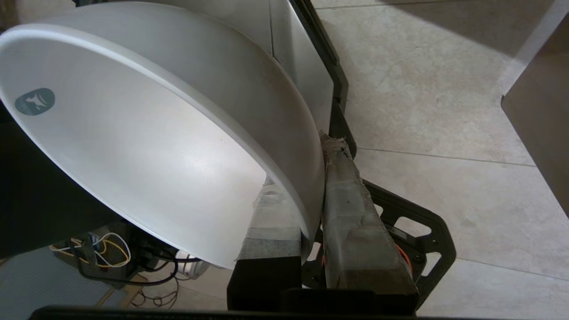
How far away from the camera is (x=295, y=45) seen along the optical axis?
423mm

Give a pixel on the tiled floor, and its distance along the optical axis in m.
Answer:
[435,102], 0.621 m

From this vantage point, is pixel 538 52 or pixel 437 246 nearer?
pixel 437 246

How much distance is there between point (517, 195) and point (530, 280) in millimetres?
299

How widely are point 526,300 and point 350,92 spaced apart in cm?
79.5

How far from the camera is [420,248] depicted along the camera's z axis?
0.276 m

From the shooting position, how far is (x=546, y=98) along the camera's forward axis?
40.7 cm

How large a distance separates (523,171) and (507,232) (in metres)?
0.187

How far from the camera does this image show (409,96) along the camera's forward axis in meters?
0.634

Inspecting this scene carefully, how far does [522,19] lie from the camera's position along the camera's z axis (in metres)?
0.498

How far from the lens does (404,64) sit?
602 millimetres

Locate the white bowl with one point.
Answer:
(146, 146)

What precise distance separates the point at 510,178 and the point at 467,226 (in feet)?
0.570

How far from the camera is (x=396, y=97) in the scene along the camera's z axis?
645mm

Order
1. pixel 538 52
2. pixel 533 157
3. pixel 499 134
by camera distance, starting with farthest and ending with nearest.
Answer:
pixel 499 134, pixel 538 52, pixel 533 157

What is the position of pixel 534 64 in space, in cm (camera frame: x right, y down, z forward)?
(41.5, -16.0, 47.0)

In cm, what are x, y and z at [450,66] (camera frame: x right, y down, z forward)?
(33.3, -19.1, 57.4)

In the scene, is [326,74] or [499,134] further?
[499,134]

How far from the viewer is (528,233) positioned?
70.7cm
